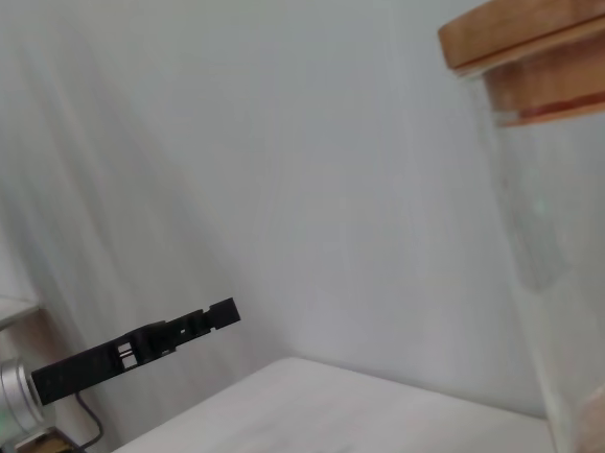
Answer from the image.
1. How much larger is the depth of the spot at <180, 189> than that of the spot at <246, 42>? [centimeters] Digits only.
23.8
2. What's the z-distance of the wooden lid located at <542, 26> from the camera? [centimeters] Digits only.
15.1
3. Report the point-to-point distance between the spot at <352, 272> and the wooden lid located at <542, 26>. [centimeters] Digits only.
57.6
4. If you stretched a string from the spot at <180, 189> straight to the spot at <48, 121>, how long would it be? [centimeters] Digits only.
45.6
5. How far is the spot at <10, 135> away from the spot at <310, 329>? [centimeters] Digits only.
97.2
